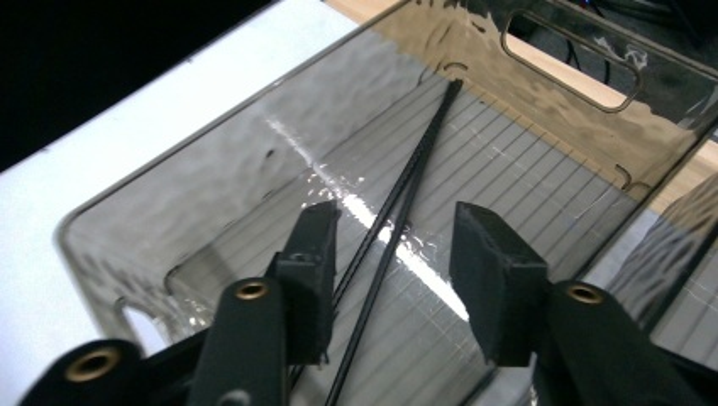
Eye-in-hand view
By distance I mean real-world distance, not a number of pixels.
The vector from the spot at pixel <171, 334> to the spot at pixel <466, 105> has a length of 225 mm.
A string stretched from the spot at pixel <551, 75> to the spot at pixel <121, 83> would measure 332 mm.
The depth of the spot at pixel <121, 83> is 309 mm.
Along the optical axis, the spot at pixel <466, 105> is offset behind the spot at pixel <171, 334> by 85 mm.
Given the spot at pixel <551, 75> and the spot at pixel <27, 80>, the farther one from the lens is the spot at pixel <27, 80>.
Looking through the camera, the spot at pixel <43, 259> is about 229 mm away.
